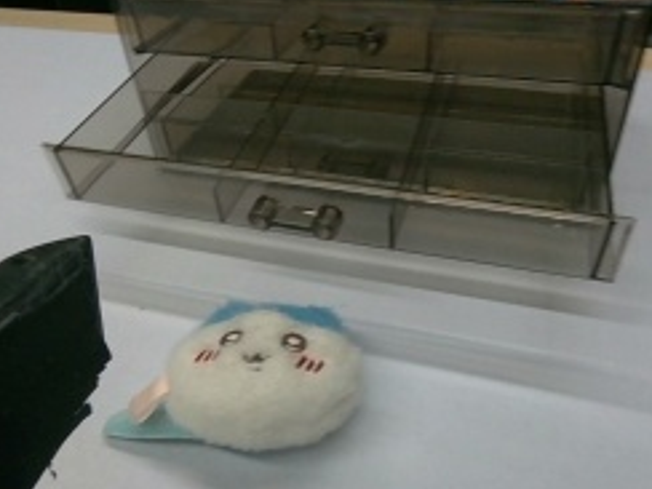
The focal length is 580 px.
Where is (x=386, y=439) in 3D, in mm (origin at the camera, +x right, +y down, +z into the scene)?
(20, 65, 197)

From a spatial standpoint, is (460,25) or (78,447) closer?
(78,447)

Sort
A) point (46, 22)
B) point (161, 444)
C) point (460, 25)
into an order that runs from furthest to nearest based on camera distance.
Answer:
point (46, 22)
point (460, 25)
point (161, 444)

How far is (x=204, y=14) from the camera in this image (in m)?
0.261

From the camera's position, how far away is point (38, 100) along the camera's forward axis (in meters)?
0.416

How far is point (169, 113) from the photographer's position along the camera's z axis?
300 millimetres

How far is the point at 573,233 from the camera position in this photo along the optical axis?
0.191 meters

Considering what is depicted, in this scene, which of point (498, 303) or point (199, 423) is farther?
point (498, 303)

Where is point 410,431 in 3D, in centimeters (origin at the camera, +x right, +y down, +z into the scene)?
(2.9, 6.3, 19.9)

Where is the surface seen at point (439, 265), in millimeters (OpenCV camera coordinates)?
(50, 9, 258)

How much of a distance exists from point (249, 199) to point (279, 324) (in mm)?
55

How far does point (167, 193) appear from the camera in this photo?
0.237 meters

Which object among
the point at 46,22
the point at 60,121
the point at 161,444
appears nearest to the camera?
the point at 161,444

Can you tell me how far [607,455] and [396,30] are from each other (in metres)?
0.175

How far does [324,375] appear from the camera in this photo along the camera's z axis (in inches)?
7.17

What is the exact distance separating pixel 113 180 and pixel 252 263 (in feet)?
0.232

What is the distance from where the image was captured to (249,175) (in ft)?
0.706

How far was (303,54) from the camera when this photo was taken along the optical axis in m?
0.256

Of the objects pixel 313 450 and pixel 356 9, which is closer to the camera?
pixel 313 450

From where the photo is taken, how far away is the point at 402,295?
9.71 inches

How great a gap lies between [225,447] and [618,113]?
198 millimetres

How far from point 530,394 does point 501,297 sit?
0.153 feet

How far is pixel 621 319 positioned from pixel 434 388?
0.273ft
